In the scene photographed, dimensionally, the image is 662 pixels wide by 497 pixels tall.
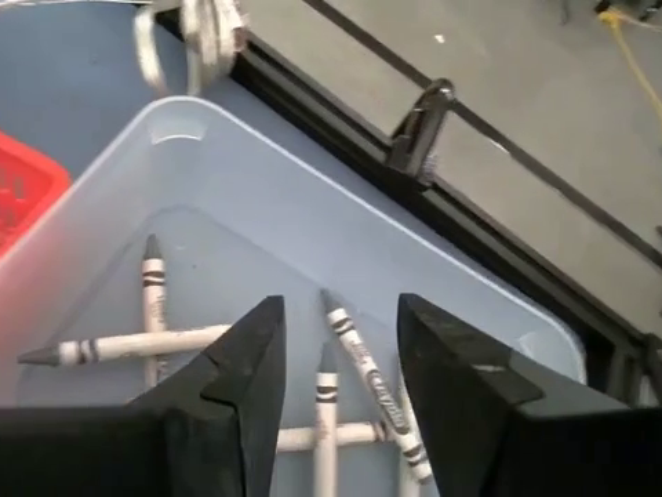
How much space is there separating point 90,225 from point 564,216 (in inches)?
63.63

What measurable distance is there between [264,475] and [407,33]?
173.5 centimetres

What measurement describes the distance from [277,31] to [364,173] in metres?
1.283

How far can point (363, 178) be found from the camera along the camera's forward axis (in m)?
0.249

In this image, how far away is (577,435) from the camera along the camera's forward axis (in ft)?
0.161

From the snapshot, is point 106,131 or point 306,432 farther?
point 106,131

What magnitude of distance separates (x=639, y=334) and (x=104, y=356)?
26.9 cm

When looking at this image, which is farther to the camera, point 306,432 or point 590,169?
point 590,169

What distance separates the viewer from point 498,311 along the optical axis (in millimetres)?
181

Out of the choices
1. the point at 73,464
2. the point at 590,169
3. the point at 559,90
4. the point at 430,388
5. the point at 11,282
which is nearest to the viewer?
the point at 73,464

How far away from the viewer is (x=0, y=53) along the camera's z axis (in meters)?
0.201

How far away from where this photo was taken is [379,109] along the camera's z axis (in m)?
1.376

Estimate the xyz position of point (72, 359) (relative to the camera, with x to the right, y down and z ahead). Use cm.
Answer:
(-8.8, 3.8, 14.6)

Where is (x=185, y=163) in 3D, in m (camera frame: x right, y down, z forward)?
(-0.060, -0.035, 0.180)

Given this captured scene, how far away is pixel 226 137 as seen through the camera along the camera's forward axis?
0.532ft

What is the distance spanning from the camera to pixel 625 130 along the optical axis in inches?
72.75

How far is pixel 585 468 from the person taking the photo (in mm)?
48

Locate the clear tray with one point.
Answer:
[465,282]
